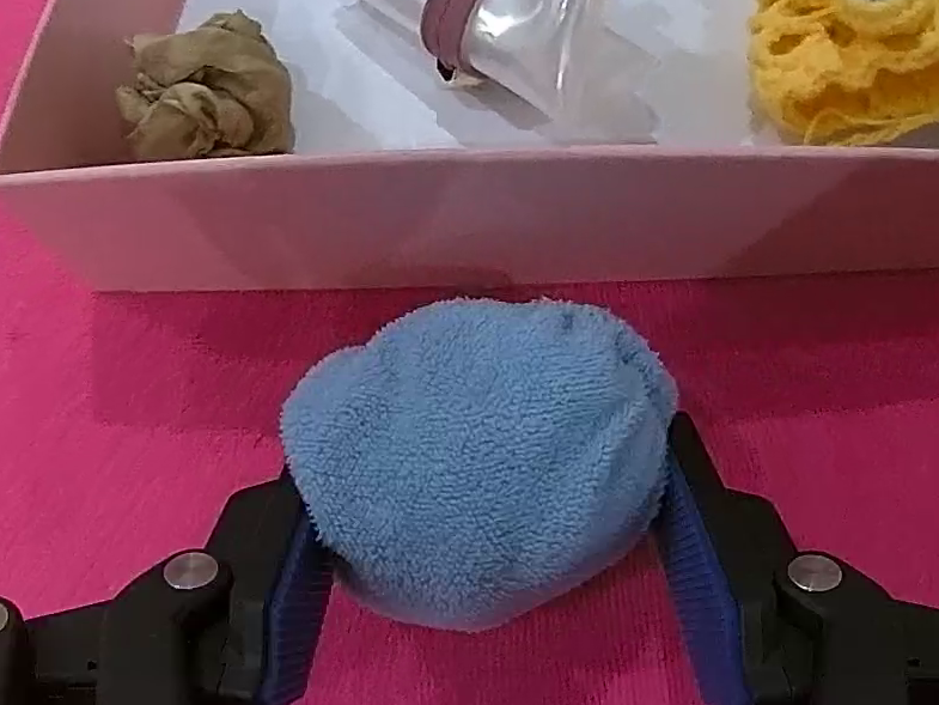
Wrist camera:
Q1. To push the pink box located at (x=636, y=210) out of the shot without it ever being centred, should the camera turn right or left?
A) left
B) right
A1. A

Q2. Would cropping away the left half of this picture keep the part of the pink box located at (x=636, y=210) in view?
A) yes
B) no
A2. A

